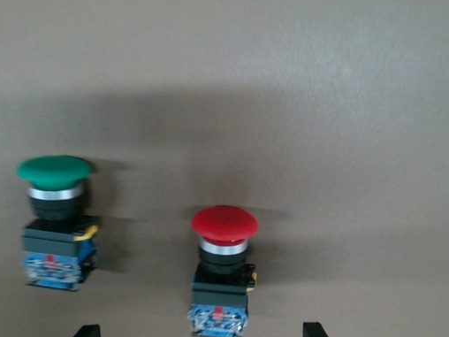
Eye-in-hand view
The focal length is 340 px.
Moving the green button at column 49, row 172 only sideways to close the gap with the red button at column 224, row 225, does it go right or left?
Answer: right
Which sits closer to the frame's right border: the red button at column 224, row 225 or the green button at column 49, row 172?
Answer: the red button
